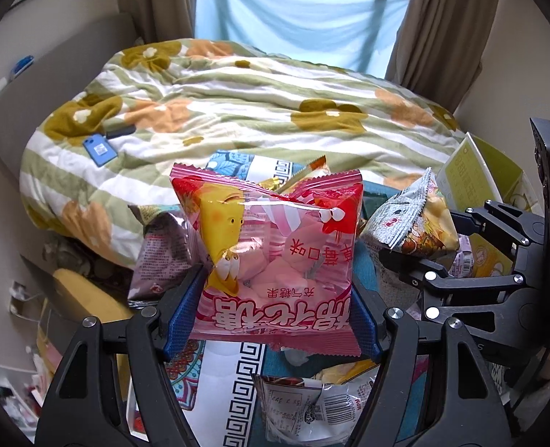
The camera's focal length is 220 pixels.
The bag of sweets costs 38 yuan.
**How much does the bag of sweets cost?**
38 yuan

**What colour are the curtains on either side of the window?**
Greyish brown

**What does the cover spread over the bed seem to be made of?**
Fabric

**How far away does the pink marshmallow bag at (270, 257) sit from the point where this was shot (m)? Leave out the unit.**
0.086

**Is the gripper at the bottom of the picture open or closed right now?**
Open, around a bag

